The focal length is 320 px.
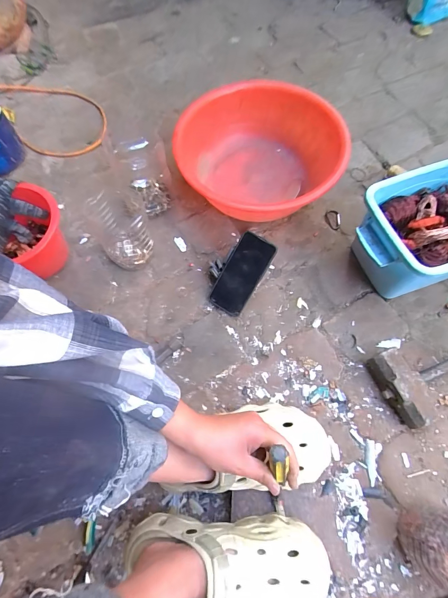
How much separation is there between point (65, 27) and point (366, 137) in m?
1.024

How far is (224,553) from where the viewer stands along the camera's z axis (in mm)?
367

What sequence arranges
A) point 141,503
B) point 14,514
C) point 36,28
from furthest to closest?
1. point 36,28
2. point 141,503
3. point 14,514

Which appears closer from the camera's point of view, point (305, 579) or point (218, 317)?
point (305, 579)

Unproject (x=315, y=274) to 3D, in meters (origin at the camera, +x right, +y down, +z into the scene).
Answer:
(0.195, -0.052, 0.669)

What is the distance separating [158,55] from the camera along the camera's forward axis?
1059mm

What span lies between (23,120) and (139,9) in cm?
55.5

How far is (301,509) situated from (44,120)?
1.104m

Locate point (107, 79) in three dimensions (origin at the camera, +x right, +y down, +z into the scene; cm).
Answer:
(-36.2, -68.5, 98.2)

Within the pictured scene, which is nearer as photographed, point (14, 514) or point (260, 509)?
point (14, 514)

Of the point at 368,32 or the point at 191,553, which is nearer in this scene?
the point at 191,553

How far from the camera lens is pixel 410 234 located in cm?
55.6

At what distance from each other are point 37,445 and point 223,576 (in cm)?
28.0

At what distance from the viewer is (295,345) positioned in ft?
1.973

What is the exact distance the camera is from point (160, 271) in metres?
0.683

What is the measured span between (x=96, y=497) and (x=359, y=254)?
616 mm

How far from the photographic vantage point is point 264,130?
78.8 centimetres

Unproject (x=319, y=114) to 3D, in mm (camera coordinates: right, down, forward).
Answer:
(206, -397, 677)

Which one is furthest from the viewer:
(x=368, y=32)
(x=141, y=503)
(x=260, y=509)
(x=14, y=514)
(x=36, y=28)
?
(x=36, y=28)

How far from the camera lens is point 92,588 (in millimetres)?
277

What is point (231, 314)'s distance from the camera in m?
0.628

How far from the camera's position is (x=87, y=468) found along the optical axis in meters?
0.257

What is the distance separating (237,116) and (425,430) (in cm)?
76.2
